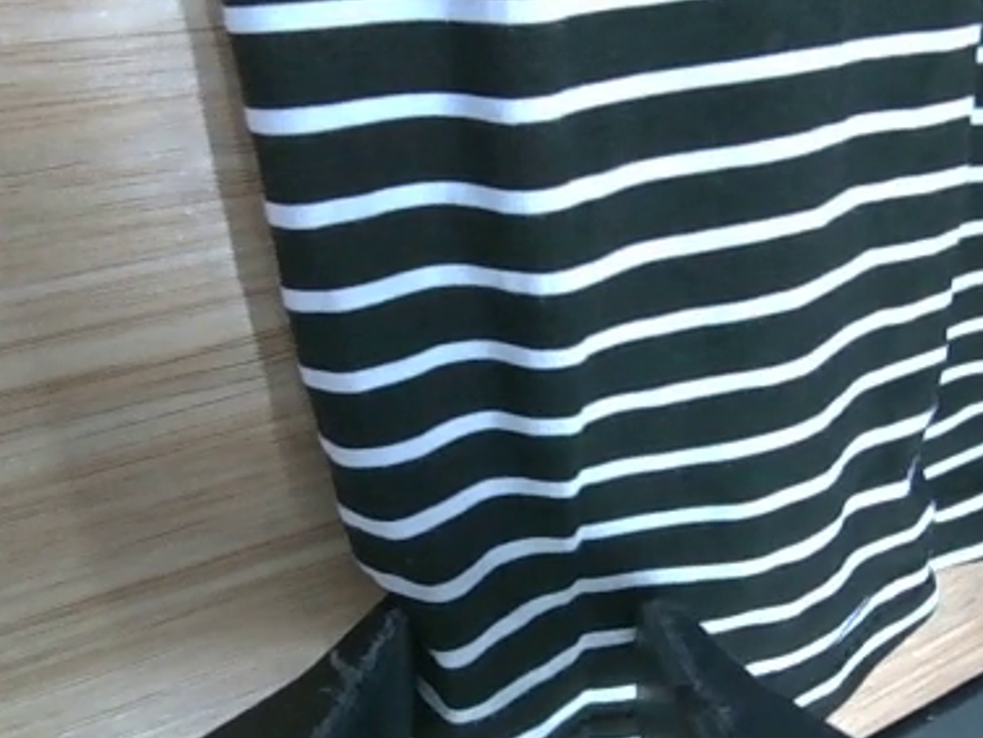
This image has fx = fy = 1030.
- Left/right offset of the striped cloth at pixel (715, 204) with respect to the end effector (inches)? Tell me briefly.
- It comes to 1.0 inches right.
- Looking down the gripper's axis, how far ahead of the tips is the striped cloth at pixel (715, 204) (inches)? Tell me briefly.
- Around 1.2 inches forward.
